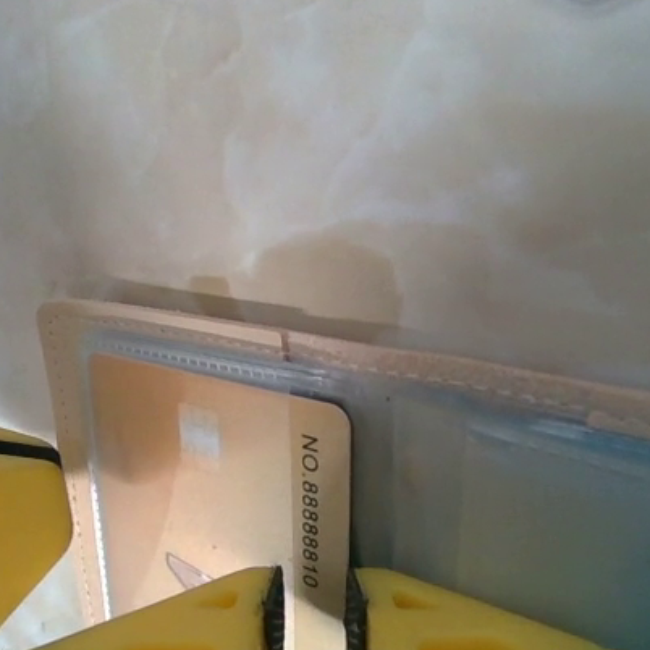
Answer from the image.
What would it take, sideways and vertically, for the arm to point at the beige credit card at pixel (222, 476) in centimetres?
Left 1.5cm, up 1.2cm
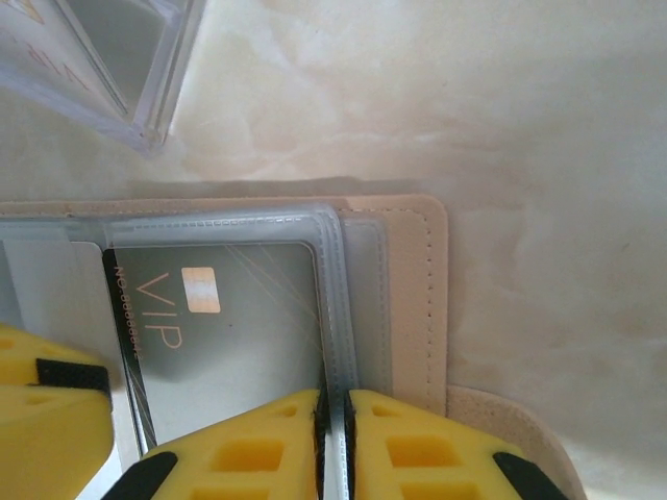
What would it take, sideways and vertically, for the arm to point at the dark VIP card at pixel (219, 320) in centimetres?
Left 2.8cm, up 1.6cm
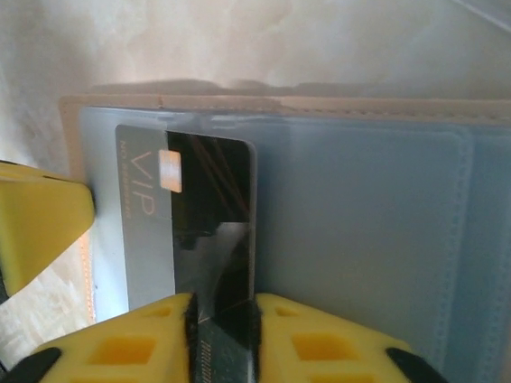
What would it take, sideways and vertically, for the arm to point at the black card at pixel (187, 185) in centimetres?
Left 1.1cm, up 2.3cm
